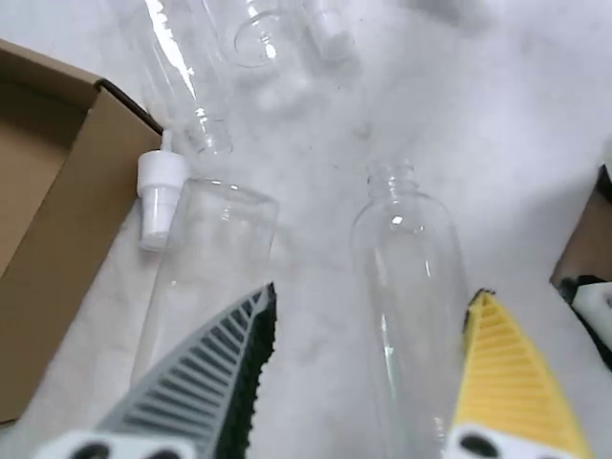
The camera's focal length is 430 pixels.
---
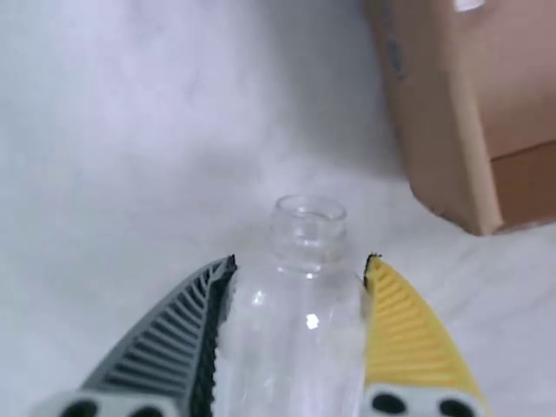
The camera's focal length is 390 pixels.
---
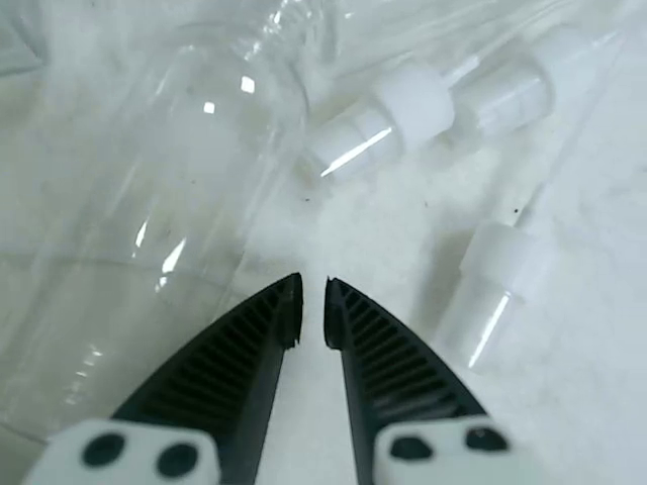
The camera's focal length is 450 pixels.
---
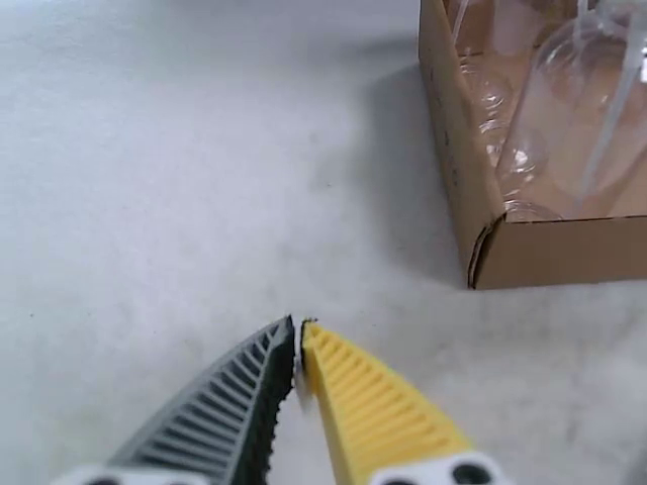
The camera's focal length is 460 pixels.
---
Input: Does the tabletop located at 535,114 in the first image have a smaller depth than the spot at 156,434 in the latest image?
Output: no
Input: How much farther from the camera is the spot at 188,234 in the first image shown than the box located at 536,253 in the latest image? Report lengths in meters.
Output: 0.032 metres
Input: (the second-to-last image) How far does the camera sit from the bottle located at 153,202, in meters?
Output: 0.134 metres
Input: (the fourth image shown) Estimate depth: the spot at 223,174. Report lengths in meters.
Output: 0.256 metres
